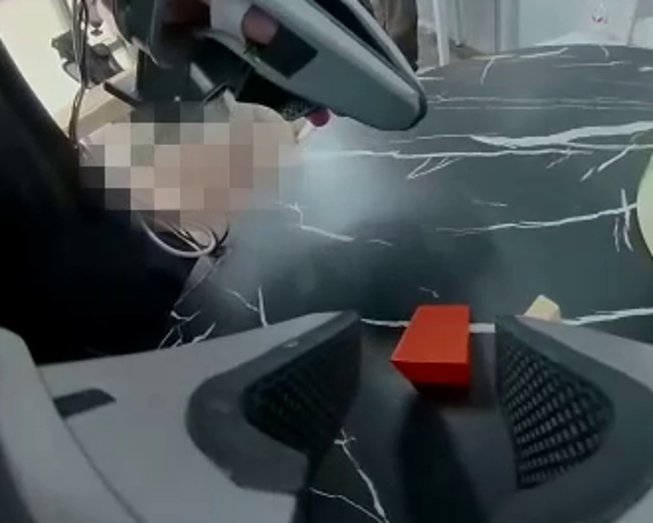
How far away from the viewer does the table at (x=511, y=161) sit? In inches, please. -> 8.0 inches.
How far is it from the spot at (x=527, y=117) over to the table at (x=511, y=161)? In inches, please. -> 2.9 inches.
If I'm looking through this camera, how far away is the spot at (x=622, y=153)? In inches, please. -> 6.0 inches.
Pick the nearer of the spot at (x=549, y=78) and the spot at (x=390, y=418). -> The spot at (x=390, y=418).
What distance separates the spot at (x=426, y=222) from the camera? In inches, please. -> 8.1 inches.
